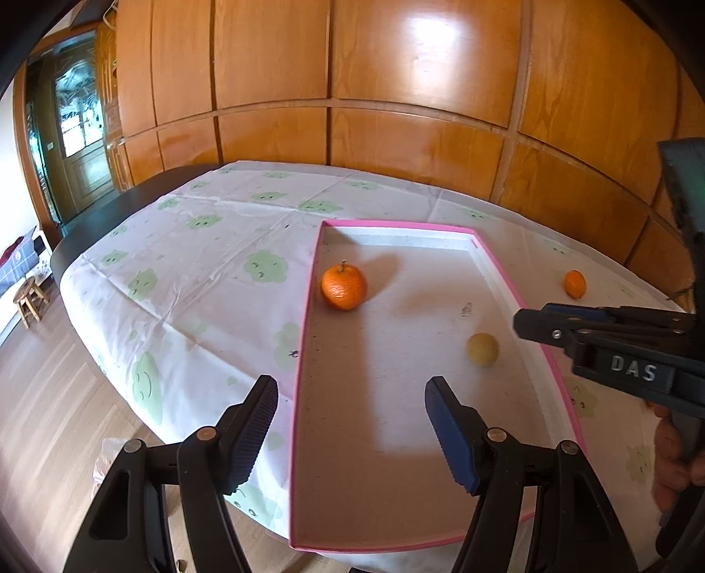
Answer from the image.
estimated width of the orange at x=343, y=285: 3.7 cm
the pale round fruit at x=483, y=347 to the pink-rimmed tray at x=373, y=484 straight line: 12.6 cm
